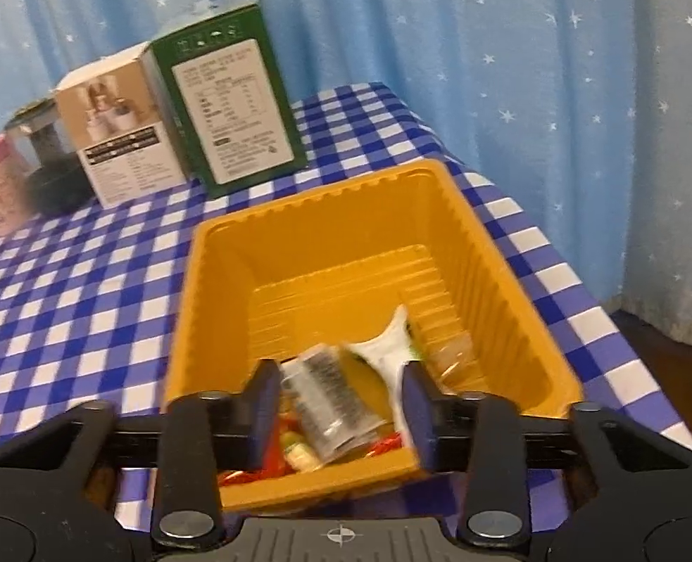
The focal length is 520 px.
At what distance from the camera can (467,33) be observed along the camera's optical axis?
0.779m

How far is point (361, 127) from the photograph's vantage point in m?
0.662

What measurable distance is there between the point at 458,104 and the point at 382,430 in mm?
711

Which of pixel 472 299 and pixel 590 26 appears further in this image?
pixel 590 26

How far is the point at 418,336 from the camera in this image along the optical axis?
345 mm

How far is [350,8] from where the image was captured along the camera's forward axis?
2.551 ft

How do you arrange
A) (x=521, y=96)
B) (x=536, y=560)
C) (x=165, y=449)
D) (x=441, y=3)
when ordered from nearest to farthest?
(x=536, y=560) → (x=165, y=449) → (x=441, y=3) → (x=521, y=96)

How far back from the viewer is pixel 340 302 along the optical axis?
1.359 ft

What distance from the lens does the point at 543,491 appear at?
0.244m

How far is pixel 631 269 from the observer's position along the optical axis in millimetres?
1102

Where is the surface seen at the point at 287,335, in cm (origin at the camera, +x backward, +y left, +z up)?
(-39.9, 4.4, -4.1)

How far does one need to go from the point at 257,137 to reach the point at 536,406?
0.447 meters

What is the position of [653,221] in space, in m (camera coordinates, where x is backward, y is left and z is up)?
(-0.970, -0.647, 0.116)

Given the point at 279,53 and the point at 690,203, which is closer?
the point at 279,53

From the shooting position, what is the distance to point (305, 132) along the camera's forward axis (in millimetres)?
690

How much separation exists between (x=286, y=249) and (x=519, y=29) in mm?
597

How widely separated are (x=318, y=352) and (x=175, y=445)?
274 millimetres

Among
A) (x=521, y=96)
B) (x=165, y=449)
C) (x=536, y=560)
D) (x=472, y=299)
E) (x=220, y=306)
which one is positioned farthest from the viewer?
(x=521, y=96)

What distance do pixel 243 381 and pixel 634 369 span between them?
0.262 m

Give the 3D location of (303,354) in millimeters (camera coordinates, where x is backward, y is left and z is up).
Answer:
(-352, 29, -50)

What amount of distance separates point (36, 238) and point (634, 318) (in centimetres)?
130.3

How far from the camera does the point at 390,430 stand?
0.300 metres

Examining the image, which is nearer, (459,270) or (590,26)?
(459,270)
